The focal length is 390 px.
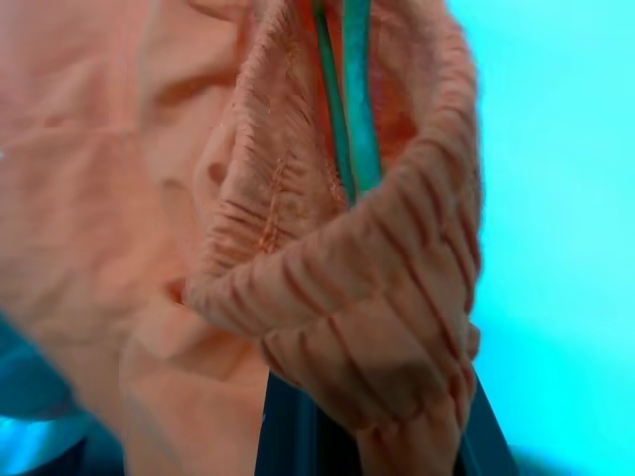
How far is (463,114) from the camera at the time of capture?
0.244 ft

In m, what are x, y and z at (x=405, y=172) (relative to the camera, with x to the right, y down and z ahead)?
(0.016, -0.012, 0.070)

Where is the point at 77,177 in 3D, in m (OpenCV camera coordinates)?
(-0.095, -0.025, 0.157)

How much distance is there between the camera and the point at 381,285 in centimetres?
6.7

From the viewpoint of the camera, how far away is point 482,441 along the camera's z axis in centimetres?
6.0

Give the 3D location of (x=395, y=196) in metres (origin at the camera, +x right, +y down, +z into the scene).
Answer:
(0.014, -0.007, 0.068)

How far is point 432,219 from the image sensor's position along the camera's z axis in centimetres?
7.0

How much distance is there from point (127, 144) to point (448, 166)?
136 mm

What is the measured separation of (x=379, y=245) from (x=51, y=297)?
0.143m

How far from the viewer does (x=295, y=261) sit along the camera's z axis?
0.223ft

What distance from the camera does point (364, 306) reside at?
0.066 metres

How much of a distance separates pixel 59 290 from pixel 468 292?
148 millimetres

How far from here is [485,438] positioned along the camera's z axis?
0.060 metres

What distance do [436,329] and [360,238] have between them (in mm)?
20

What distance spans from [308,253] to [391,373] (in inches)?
0.94

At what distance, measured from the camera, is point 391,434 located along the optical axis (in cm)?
6.3

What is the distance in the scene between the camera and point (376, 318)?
6.5cm
